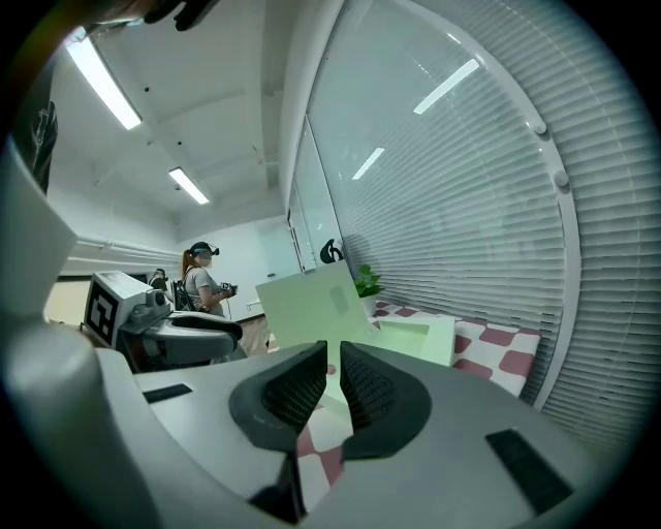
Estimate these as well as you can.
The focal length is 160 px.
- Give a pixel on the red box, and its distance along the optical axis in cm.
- not found
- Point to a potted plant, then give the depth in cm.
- 367,282, 64.1 cm
